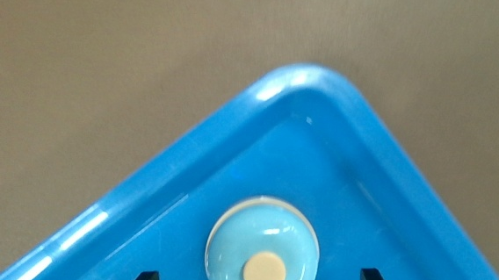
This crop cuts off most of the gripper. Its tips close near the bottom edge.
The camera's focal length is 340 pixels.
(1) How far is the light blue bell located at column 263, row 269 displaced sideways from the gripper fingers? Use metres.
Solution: 0.001 m to the right
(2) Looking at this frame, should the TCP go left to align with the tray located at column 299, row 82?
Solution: No
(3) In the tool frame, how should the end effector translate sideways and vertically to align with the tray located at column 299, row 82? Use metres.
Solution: 0.019 m to the right; 0.094 m up
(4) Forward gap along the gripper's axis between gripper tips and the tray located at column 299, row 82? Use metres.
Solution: About 0.022 m
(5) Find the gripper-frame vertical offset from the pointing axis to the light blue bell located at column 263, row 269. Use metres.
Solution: 0.003 m up
